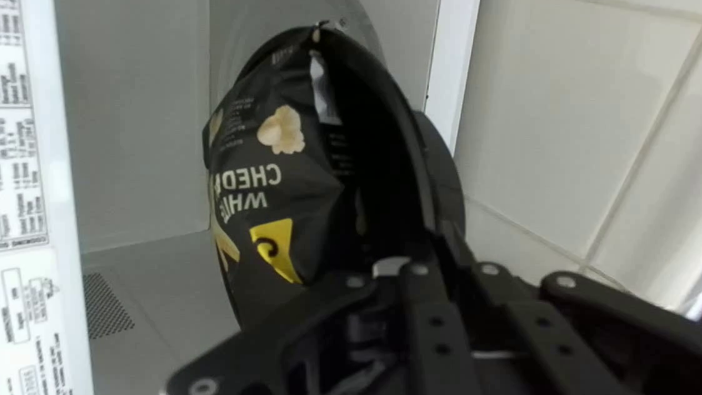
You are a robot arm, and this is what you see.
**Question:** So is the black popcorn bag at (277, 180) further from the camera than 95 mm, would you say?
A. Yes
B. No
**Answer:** A

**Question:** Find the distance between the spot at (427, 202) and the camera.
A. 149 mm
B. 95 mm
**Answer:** A

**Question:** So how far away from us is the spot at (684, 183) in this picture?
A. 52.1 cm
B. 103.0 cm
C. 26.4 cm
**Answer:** C

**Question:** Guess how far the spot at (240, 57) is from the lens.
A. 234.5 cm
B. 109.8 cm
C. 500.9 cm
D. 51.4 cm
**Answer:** D

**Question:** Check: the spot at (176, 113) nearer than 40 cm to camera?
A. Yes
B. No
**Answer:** B

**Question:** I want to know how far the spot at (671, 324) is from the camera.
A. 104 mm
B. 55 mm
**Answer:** A

